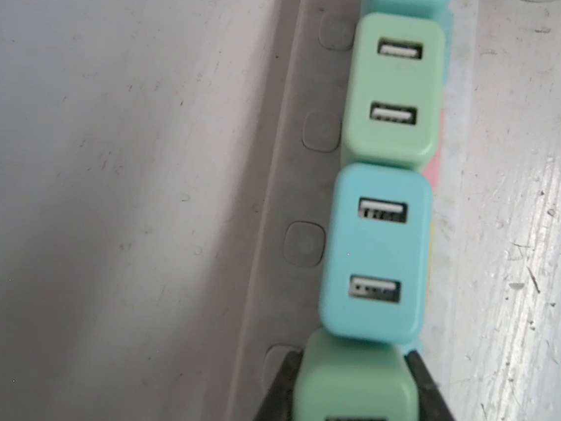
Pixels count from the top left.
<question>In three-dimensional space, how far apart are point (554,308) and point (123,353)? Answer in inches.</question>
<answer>About 7.7 inches.</answer>
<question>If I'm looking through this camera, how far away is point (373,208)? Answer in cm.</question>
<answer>About 8.0 centimetres.</answer>
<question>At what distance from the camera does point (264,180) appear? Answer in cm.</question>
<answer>About 16.6 centimetres.</answer>
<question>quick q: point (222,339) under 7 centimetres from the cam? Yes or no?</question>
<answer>No.</answer>
